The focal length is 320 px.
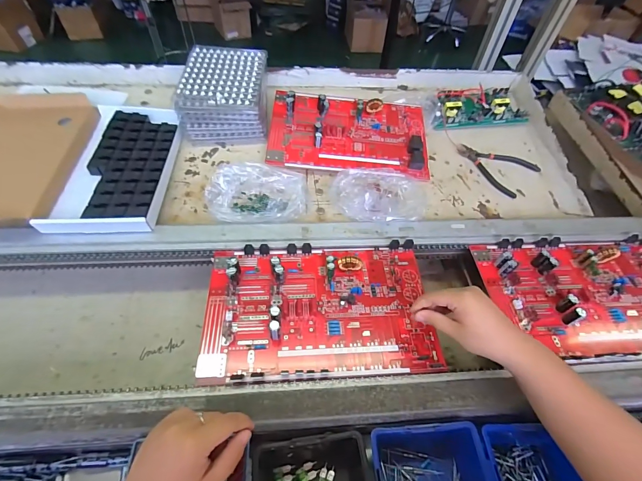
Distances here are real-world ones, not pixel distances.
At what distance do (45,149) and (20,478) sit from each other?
514mm

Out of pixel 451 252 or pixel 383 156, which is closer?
pixel 451 252

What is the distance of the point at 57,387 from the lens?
0.486m

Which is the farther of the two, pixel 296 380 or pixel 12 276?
pixel 12 276

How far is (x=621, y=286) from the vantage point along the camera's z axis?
50.0cm

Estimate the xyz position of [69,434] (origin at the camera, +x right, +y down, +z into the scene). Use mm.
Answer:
(-274, 211, 351)

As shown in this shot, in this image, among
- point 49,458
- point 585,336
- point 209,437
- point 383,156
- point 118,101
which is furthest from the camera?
point 118,101

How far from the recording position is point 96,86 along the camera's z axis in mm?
749

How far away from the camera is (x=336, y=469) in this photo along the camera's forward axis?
384mm

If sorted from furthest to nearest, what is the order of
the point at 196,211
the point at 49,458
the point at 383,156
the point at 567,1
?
the point at 567,1, the point at 383,156, the point at 196,211, the point at 49,458

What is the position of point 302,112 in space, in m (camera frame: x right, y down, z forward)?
(-0.038, -0.271, 0.685)

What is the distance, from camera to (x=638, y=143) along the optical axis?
707 mm

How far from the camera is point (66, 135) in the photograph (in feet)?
1.994

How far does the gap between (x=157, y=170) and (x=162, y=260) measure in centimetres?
16.4

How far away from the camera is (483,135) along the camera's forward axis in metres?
0.717

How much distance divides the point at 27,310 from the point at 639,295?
3.322ft

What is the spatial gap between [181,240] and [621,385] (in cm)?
64.0

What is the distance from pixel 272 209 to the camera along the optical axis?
0.554 metres

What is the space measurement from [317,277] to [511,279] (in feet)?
0.983

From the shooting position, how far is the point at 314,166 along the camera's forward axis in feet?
2.043

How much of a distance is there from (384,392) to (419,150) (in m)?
0.463

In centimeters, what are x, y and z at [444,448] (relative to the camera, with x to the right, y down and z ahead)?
(15.3, 25.8, 40.0)

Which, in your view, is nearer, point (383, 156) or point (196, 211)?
point (196, 211)
